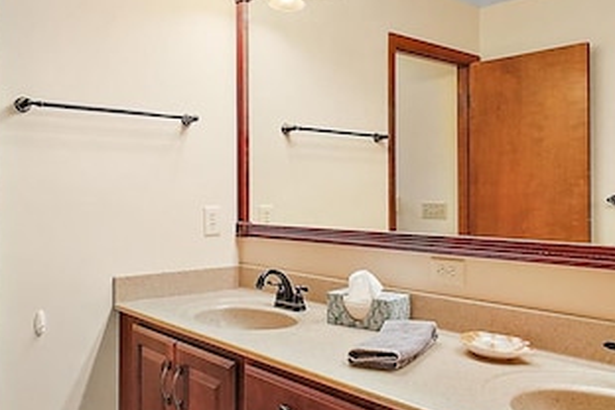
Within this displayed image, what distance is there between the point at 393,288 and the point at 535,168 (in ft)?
2.09

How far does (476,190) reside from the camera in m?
1.72

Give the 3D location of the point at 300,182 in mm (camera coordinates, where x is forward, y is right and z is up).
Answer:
(2375, -24, 96)

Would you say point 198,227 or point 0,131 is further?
point 198,227

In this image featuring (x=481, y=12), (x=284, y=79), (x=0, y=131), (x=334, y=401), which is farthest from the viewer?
(x=284, y=79)

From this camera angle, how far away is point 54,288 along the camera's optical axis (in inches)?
83.1

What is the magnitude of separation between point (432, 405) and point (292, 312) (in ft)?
3.15

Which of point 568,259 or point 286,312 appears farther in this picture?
point 286,312

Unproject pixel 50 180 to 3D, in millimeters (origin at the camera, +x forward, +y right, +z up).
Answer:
(2098, -914, 91)

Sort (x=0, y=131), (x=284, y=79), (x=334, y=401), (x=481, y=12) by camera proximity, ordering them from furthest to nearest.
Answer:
(x=284, y=79) → (x=0, y=131) → (x=481, y=12) → (x=334, y=401)

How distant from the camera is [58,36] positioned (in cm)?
211

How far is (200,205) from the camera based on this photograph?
246 centimetres

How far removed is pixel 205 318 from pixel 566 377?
4.10 feet

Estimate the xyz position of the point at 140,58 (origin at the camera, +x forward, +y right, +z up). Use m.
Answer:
(2.29, -0.65, 0.58)

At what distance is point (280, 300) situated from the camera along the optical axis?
6.89 ft

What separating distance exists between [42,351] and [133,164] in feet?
2.45

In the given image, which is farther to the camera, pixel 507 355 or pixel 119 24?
pixel 119 24

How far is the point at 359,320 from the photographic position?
179 cm

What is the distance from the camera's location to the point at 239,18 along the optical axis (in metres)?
2.54

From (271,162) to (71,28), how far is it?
0.91 meters

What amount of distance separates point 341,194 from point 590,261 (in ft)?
3.23

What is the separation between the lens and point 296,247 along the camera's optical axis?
2342 mm

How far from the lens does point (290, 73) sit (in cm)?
241
